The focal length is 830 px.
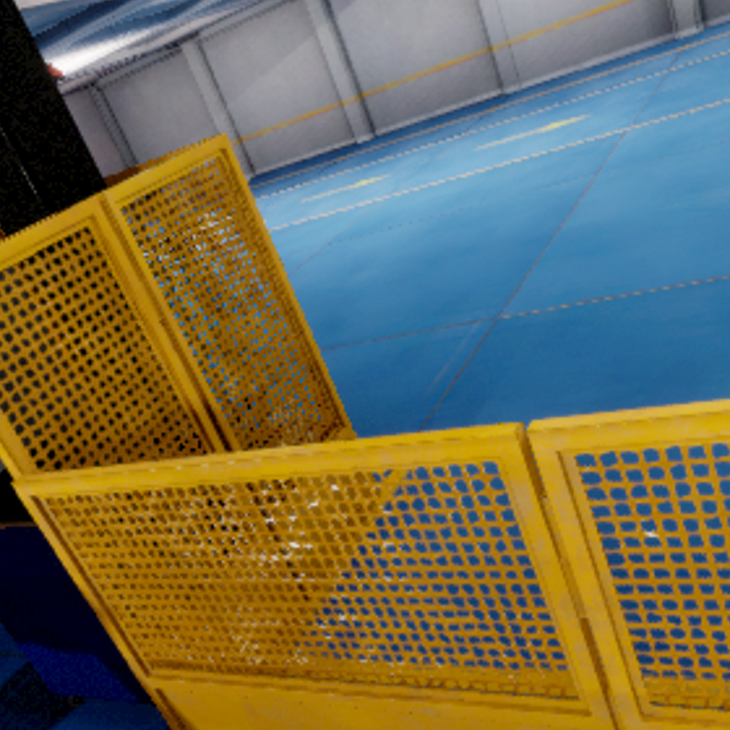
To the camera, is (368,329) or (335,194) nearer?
(368,329)

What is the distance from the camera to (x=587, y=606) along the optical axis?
7.07 ft

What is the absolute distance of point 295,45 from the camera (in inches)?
861

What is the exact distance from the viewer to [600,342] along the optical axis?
19.3 feet

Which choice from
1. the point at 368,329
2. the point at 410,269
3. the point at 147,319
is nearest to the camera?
the point at 147,319

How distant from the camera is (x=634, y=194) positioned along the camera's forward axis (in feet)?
29.0

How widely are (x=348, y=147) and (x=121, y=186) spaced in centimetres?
1914

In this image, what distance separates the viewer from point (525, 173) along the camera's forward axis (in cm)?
1168

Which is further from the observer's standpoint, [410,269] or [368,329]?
[410,269]

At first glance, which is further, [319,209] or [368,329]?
[319,209]

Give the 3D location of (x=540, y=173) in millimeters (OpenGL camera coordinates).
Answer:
(2365, 2506, -11322)

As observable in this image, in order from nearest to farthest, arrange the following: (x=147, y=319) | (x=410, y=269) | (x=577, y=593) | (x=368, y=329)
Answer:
(x=577, y=593)
(x=147, y=319)
(x=368, y=329)
(x=410, y=269)

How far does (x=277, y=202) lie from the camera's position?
709 inches

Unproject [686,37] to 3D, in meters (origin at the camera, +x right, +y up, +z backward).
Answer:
(6.57, 6.57, -17.42)

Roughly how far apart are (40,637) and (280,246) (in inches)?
397

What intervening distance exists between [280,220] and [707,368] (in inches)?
460

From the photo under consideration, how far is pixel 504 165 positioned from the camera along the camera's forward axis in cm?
1268

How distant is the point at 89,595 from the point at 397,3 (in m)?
19.5

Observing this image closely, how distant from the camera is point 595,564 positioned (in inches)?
82.9

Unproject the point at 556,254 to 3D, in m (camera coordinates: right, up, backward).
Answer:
(1.84, 1.02, -8.02)

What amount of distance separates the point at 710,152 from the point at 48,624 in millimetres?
8292

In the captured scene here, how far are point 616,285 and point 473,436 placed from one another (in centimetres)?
507

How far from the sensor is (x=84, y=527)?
3035 millimetres
